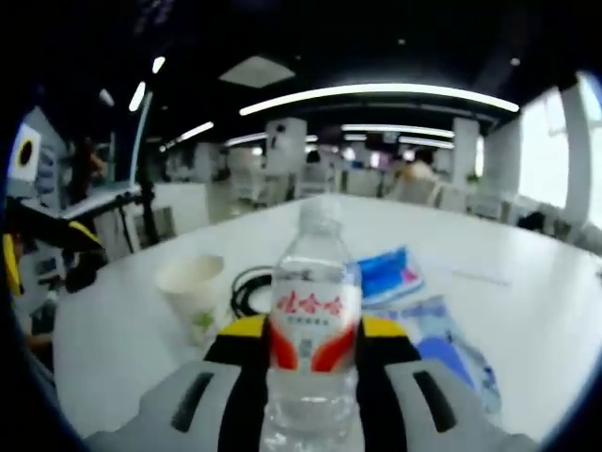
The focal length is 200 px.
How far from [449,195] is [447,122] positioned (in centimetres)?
340.0

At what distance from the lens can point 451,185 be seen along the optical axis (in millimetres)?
2324

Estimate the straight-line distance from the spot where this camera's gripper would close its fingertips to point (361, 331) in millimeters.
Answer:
40

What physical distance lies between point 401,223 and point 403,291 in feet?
1.183

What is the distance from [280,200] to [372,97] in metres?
3.689

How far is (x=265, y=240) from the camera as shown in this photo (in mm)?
439

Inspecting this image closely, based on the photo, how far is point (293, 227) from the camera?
52.3 centimetres

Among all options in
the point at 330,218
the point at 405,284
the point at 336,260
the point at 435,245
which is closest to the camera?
the point at 336,260

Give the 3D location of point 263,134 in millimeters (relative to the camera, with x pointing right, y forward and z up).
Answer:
(-1246, 4830, 2569)

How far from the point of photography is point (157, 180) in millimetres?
3677

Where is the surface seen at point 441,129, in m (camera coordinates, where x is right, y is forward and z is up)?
(3.614, 4.117, 2.766)

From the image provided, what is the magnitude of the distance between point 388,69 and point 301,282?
352.8cm

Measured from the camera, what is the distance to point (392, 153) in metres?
2.935

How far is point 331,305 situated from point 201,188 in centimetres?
194.7

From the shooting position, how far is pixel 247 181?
2.852 meters

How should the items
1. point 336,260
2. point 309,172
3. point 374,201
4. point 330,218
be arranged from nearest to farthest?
point 336,260
point 330,218
point 374,201
point 309,172

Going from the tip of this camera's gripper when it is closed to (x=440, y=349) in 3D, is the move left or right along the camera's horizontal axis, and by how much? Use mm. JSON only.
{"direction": "right", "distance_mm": 117}

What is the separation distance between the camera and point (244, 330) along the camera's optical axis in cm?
8.3

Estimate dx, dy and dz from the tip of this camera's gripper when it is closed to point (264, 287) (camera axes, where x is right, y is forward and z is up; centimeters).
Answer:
(-7.6, 14.4, -2.7)

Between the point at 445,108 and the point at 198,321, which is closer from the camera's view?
the point at 198,321

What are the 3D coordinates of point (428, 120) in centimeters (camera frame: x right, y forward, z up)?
(328.5, 423.1, 305.6)

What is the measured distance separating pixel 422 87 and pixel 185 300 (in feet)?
13.064

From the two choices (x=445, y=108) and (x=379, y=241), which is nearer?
(x=379, y=241)

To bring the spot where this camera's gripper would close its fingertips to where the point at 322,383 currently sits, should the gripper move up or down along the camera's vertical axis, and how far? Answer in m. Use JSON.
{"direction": "down", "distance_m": 0.025}

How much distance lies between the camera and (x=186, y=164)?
4132mm

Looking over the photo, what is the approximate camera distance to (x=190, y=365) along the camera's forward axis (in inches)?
2.01

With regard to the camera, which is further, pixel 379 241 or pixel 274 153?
pixel 274 153
